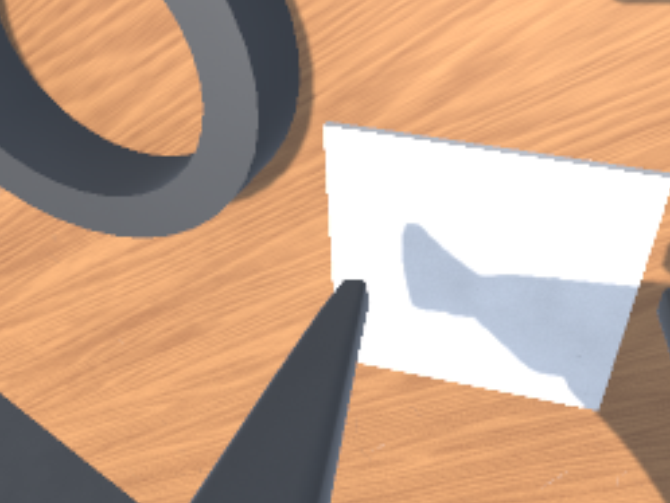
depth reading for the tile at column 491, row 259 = 16.8 centimeters
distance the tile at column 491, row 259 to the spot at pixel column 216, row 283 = 10.3 centimeters
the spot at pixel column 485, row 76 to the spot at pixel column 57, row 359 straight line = 23.3 centimeters
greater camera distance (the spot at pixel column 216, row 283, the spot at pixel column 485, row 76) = the spot at pixel column 216, row 283
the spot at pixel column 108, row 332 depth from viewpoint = 26.3 centimeters
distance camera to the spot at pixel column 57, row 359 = 28.8 centimeters
